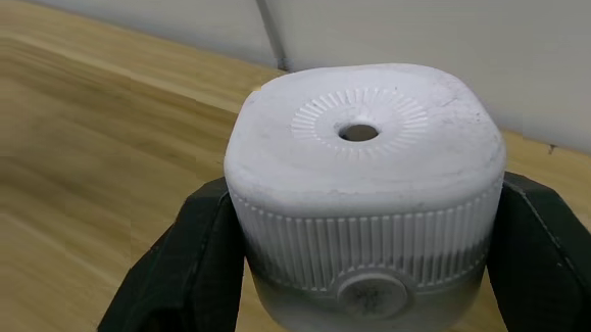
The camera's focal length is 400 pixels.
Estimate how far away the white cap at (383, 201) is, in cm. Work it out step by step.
Actual span ≈ 4.9 cm
Edge pixels: (235, 208), (498, 197)
Span in the image = √((498 - 235)² + (208 - 197)²) = 263 px
Distance = focal length × actual span / span in the image = 400 × 4.9 / 263 = 7.5 cm
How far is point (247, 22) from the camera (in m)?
0.315
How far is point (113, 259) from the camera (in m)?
0.225
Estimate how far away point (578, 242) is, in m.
0.064
